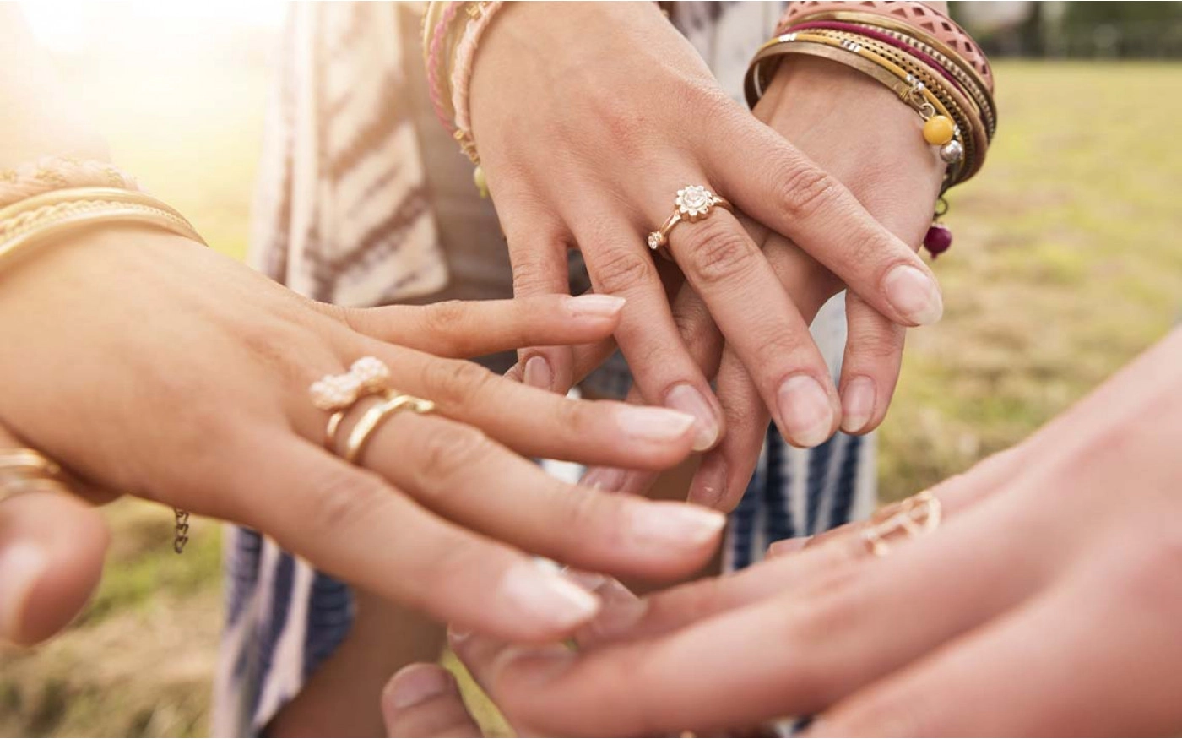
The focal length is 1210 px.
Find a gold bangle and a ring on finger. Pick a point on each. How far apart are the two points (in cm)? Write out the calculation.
Gold bangle: pixel (865, 55), depth ≈ 32.2 cm
Ring on finger: pixel (378, 417), depth ≈ 25.3 cm
Difference in the image plane ≈ 15.1 cm
Depth difference = 32.2 − 25.3 = 6.9 cm
Distance = √(difference in the image plane² + depth difference²) = √(15.1² + 6.9²) = 16.6 cm
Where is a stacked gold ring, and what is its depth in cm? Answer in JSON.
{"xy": [352, 393], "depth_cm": 25.6}
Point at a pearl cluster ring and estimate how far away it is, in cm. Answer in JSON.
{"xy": [350, 384], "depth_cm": 25.7}
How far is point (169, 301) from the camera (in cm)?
25.8
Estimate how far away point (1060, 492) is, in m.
0.218
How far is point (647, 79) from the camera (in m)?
0.316
